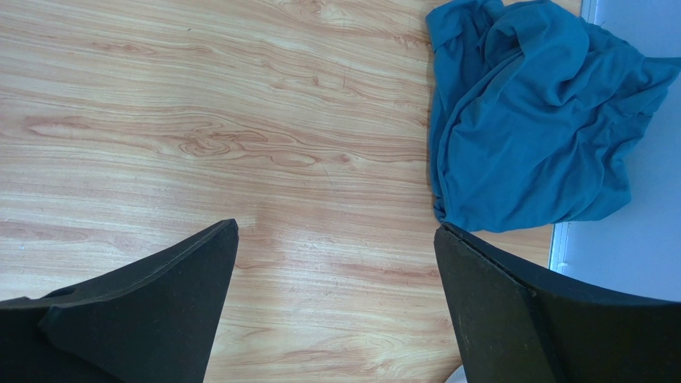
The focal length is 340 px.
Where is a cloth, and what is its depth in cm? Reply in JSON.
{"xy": [549, 94], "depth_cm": 31.6}
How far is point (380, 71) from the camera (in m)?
0.362
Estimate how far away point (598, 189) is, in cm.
36.1
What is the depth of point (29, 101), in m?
0.300
